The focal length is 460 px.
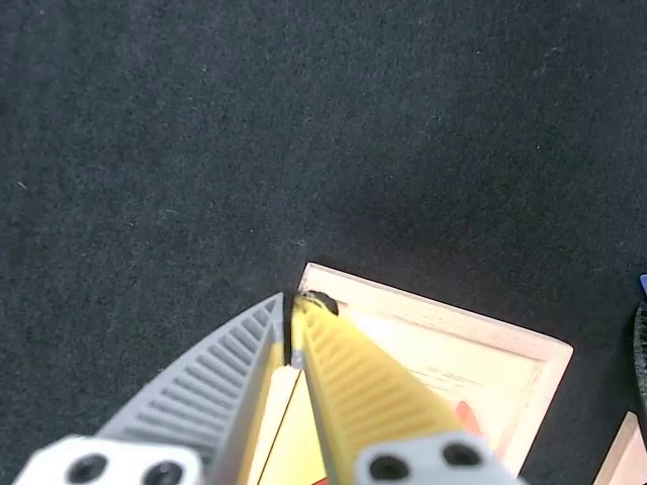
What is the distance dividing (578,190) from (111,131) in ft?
0.578

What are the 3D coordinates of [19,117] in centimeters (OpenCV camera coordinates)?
(-9.7, -3.9, 15.3)

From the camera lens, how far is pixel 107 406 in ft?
0.568

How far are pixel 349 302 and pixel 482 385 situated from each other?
0.226 ft

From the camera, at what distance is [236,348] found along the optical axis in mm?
107

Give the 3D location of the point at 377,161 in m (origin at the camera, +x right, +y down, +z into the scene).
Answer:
(0.024, -0.028, 0.170)

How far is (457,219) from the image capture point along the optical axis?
178mm

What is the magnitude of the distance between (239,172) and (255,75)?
0.034m

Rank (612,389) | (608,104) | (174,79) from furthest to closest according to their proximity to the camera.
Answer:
1. (612,389)
2. (608,104)
3. (174,79)

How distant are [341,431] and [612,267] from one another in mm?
160

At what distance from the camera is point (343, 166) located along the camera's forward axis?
16.8 centimetres

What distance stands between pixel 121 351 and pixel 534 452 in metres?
0.178

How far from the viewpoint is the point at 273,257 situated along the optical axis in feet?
0.556

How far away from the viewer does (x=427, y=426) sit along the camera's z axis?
84mm

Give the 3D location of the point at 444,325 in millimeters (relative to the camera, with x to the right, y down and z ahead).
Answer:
(52, 35, 182)

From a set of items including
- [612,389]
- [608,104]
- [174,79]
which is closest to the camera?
[174,79]

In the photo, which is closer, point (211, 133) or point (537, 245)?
point (211, 133)

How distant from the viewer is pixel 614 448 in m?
0.207

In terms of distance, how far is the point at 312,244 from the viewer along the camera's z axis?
17.1 cm

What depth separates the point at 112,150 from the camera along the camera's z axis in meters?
0.158

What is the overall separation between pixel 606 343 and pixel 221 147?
0.177 m

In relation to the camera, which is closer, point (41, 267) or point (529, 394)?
point (41, 267)

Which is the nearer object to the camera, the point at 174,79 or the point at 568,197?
the point at 174,79
